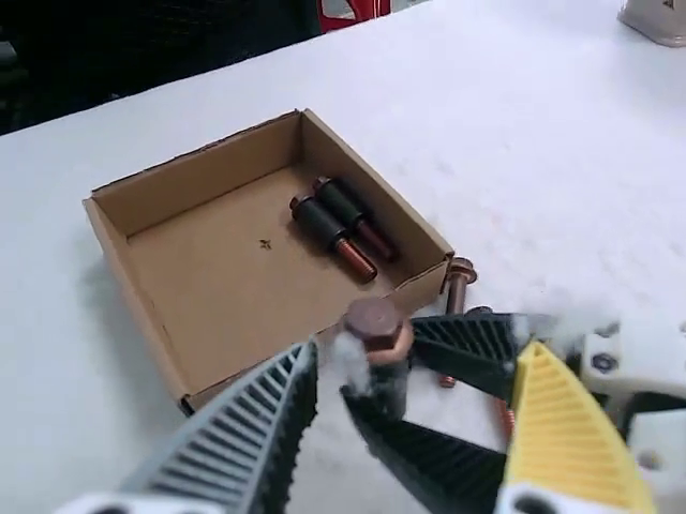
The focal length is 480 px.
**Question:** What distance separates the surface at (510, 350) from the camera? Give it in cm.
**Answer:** It's roughly 13.9 centimetres from the lens.

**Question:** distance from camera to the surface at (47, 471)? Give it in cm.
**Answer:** It's about 24.1 centimetres away.

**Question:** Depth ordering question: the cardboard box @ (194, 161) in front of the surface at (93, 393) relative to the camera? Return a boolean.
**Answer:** False

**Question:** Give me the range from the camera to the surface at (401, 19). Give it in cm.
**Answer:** The surface at (401, 19) sits about 44.7 centimetres away.

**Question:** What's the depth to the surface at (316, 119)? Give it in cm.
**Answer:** Looks like 32.9 centimetres.

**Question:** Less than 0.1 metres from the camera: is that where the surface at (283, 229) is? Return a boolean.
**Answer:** False

